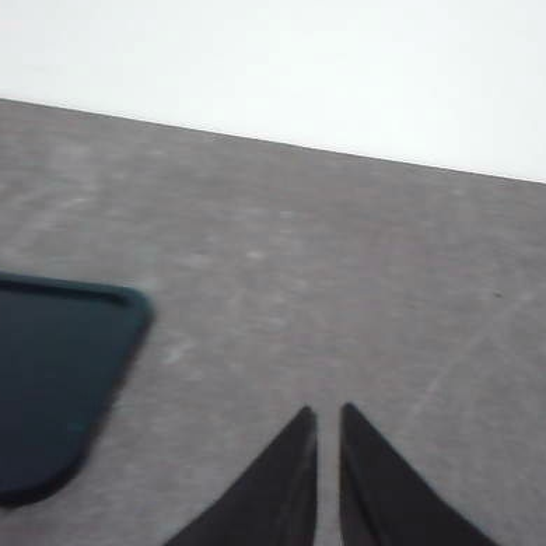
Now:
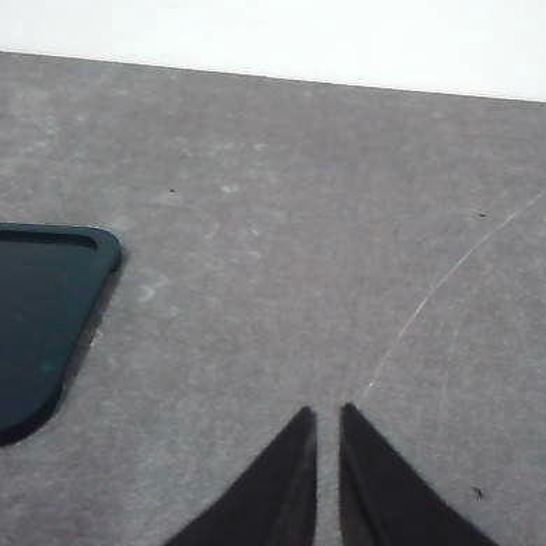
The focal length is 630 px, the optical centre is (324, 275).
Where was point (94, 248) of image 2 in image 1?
[124, 307]
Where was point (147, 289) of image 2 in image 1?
[172, 351]
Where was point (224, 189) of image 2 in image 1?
[251, 255]
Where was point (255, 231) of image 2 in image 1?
[277, 298]
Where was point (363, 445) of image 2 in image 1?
on the gripper
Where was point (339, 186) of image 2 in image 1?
[359, 258]
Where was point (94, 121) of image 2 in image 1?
[129, 180]
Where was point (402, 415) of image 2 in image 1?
hidden
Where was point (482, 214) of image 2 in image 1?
[497, 294]
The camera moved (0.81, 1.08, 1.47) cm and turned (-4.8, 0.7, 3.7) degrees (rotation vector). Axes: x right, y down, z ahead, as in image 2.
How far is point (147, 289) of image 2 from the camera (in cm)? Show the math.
Match in image 1: (172, 351)
Lens distortion: small
Without the rotation = (172, 351) rotated by (4.8, -0.7, -3.7) degrees = (168, 308)
Disparity in x = 168 - 147 = 21 px
Pixels from centre = 168 - 324 = -156 px
Depth = (focal length · move right - pixels from centre · move ahead) / disparity = (630 · 0.81 - (-156) · 1.47) / 21 = (510.3 - (-229.32)) / 21 = 739.62 / 21 = 35.2 cm
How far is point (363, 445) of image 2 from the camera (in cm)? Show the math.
Match in image 1: it moves with the camera, so can't triangulate
Depth ≈ 10.3 cm
